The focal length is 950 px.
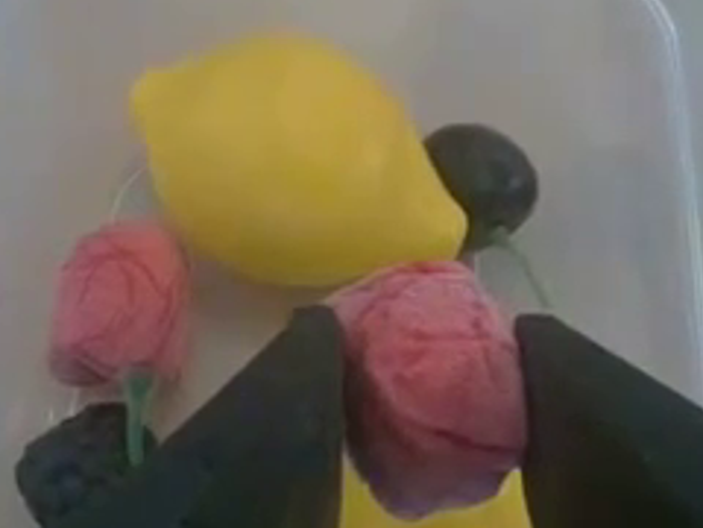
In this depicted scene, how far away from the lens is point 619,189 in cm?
21.4

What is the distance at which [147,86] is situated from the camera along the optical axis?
163 millimetres

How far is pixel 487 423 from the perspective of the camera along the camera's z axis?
3.97 inches

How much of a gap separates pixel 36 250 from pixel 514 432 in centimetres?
12.2

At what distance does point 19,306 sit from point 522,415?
0.389 ft

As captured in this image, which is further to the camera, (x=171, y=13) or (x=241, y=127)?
(x=171, y=13)

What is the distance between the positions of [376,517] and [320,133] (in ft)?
0.20

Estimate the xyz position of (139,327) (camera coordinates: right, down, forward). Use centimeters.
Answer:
(-3.6, 1.0, 15.9)

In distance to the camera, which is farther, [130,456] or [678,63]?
[678,63]

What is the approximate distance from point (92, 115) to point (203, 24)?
0.112 feet

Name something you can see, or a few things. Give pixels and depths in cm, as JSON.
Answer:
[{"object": "pink berry", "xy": [429, 394], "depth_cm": 10.1}]

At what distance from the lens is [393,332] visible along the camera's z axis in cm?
10.6

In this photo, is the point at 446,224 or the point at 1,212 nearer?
the point at 446,224

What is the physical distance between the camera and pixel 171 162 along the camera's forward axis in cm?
15.8

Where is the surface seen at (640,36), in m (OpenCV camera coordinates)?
(0.070, -0.055, 0.232)

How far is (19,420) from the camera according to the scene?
0.582 feet

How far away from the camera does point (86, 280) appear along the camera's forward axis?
16.1cm

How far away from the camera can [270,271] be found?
0.17 metres
